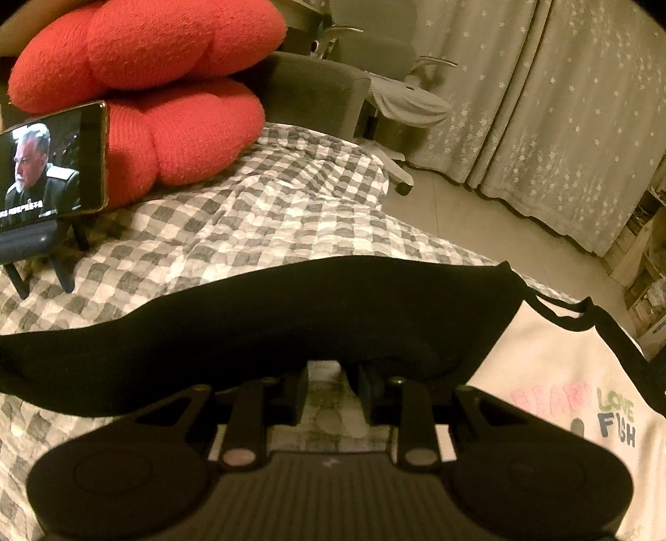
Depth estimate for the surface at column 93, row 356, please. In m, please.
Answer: I'd estimate 0.137 m.
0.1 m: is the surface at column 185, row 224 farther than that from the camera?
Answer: Yes
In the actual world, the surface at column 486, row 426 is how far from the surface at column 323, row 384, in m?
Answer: Approximately 0.104 m.
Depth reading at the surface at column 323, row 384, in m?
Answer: I'd estimate 0.162 m.
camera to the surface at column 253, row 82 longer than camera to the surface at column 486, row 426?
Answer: Yes
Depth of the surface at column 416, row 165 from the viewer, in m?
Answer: Close to 1.571 m.
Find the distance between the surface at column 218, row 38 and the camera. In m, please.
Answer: I'd estimate 0.205 m.
